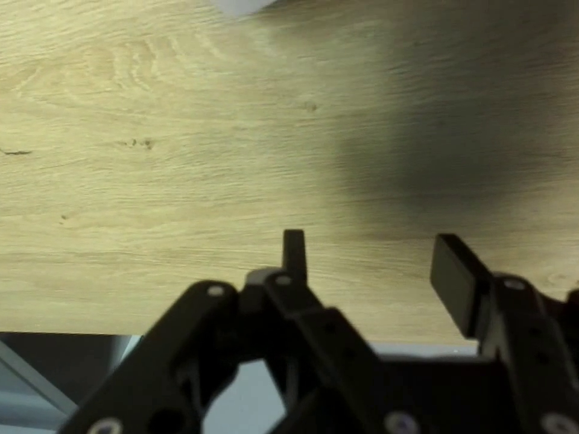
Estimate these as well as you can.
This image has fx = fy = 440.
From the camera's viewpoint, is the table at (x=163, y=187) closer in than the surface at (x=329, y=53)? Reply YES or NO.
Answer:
NO.
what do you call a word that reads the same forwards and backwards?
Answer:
a palindrome
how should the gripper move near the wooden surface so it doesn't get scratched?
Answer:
slowly, without dragging the fingers
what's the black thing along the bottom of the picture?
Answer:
the gripper's fingers
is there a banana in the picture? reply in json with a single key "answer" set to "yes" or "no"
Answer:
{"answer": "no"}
